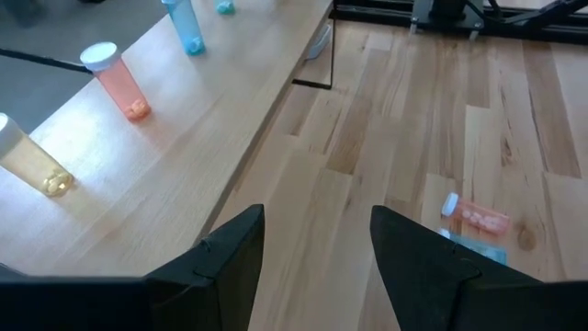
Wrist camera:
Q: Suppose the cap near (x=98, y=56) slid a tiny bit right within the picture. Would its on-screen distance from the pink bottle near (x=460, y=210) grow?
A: no
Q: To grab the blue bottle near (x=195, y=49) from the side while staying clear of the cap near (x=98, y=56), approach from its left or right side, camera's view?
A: right
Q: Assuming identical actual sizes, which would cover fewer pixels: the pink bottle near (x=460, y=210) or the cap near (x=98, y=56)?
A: the pink bottle
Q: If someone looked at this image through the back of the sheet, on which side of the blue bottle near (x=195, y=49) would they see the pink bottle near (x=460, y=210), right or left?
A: left
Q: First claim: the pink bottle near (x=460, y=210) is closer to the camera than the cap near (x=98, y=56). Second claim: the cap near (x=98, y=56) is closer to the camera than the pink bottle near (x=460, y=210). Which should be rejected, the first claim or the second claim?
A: the first claim
